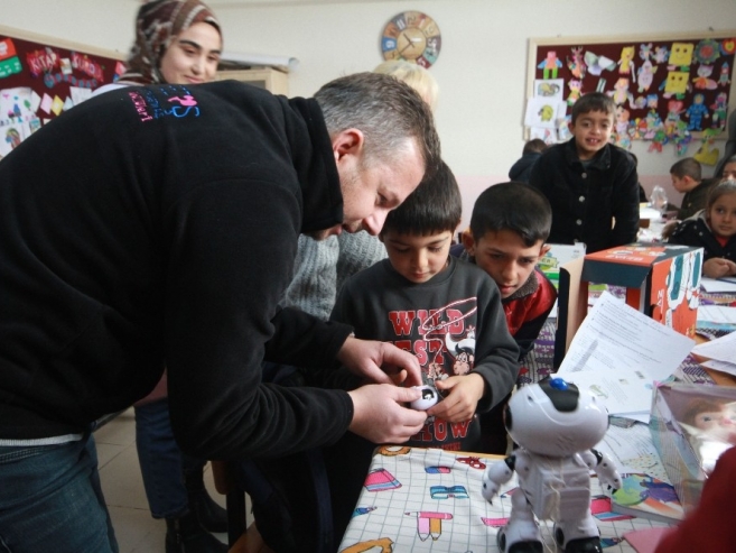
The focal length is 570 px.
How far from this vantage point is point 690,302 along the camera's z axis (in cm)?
133

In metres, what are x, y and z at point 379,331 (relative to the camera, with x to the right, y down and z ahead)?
(0.02, 0.10, 1.09)

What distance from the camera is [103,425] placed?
7.79 feet

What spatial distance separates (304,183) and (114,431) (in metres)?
2.11

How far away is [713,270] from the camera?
1.94 meters

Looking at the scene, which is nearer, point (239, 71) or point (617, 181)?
point (617, 181)

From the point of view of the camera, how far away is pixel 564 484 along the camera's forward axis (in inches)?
23.7

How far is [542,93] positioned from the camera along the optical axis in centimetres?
470

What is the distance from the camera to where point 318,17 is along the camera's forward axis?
16.3 ft

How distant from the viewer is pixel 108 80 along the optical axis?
159 inches

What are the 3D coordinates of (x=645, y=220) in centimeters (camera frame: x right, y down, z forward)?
(163, -33, 335)

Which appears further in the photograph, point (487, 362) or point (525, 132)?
point (525, 132)

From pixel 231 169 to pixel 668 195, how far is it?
15.7 feet

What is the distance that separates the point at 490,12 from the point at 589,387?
174 inches

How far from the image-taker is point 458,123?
16.2 feet

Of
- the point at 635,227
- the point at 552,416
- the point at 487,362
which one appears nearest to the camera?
the point at 552,416

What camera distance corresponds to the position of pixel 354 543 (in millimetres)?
644

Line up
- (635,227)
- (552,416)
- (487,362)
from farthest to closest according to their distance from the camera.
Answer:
(635,227) → (487,362) → (552,416)

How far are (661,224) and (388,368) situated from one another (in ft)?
9.71

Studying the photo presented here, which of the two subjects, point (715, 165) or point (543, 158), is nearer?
point (543, 158)

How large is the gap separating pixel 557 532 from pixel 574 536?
20mm

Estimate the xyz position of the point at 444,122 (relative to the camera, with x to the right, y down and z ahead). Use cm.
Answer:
(66, -134, 498)

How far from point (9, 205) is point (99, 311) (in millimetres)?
149
